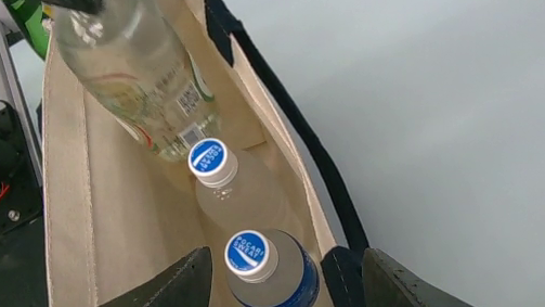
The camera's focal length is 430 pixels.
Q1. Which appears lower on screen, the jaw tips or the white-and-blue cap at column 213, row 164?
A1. The jaw tips

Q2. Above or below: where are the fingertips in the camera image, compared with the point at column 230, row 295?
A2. Above

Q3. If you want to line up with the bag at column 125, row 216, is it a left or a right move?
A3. Left

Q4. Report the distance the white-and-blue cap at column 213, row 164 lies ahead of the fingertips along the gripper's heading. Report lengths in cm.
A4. 12.7 cm

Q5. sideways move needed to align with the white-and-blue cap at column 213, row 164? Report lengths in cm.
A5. Left 5.1 cm

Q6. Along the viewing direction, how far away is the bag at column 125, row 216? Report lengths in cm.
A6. 31.3 cm

